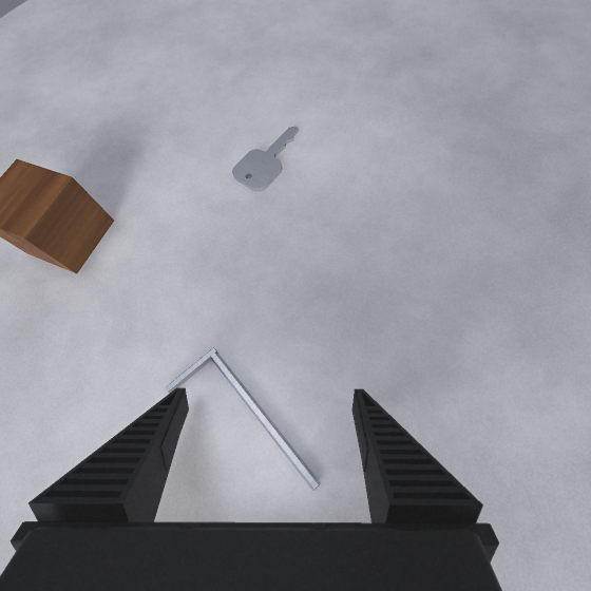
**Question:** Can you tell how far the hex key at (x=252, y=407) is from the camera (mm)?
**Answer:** 158

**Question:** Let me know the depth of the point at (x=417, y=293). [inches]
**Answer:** 6.9

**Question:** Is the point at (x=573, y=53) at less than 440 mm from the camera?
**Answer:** yes

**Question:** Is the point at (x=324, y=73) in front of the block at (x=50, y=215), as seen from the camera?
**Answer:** no

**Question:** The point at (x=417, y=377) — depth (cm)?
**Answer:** 16.0

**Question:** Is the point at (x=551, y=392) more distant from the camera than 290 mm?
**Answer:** no

